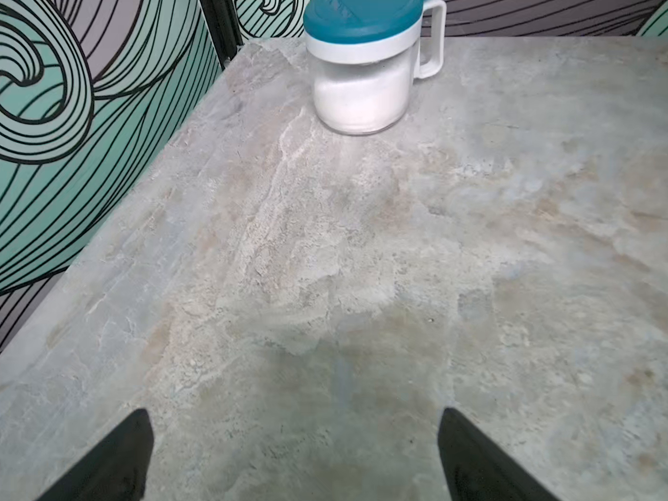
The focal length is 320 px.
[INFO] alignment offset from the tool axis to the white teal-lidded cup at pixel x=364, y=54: 51 mm right, 93 mm up.
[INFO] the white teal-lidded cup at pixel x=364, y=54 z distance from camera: 221 mm.
